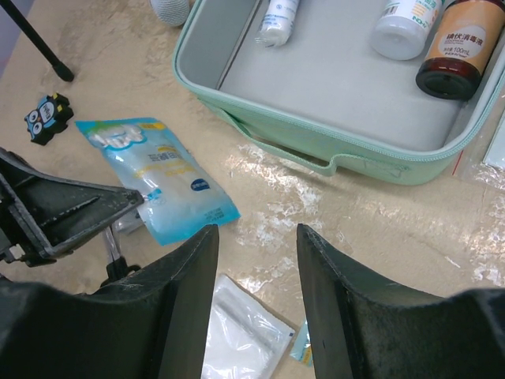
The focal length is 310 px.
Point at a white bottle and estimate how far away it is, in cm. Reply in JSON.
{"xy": [400, 33], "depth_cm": 25.0}
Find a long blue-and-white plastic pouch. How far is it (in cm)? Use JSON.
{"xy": [151, 162], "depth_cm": 30.4}
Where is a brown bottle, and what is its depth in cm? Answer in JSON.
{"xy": [451, 71], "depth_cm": 22.8}
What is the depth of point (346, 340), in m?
0.066
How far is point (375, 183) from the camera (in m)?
0.281
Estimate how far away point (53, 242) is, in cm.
24.0
